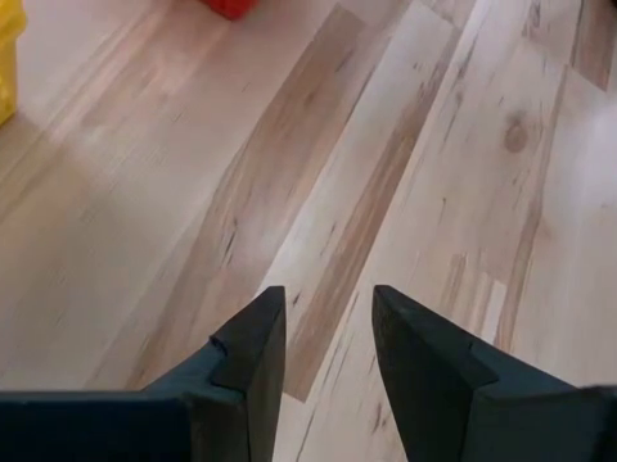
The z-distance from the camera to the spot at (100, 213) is 18.6cm.
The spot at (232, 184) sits 21.2cm from the camera.
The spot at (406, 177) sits 25.1cm from the camera.
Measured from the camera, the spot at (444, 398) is 6.9cm away.
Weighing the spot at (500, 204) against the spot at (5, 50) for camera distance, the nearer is the spot at (5, 50).
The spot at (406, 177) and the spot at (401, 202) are 1.7cm apart.
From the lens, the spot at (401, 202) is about 24.4cm away.
